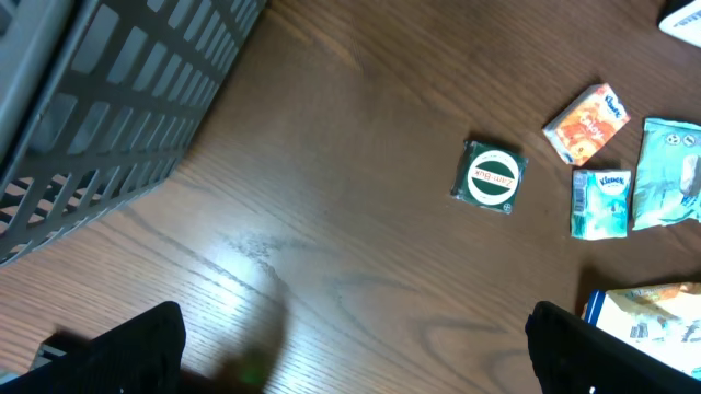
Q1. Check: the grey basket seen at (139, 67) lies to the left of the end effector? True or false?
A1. True

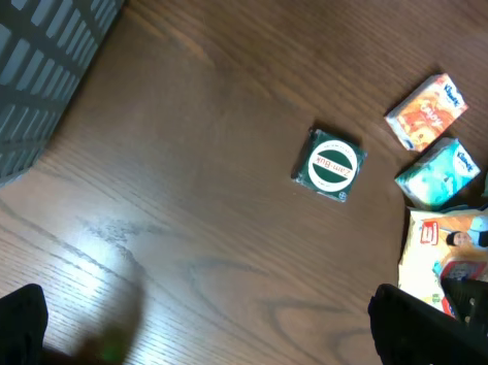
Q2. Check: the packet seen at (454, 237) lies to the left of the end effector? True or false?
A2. False

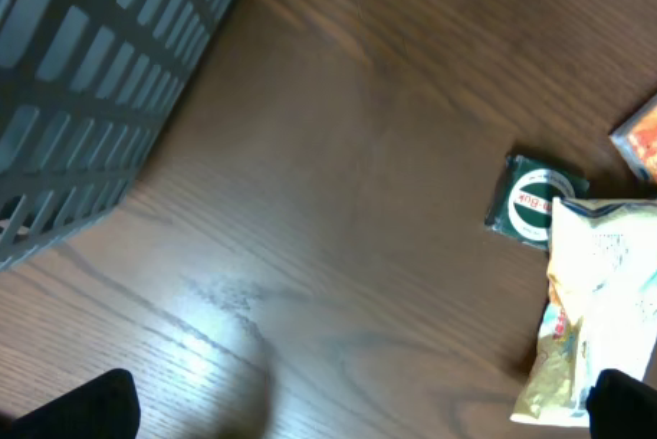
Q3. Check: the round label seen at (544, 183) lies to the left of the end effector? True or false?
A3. False

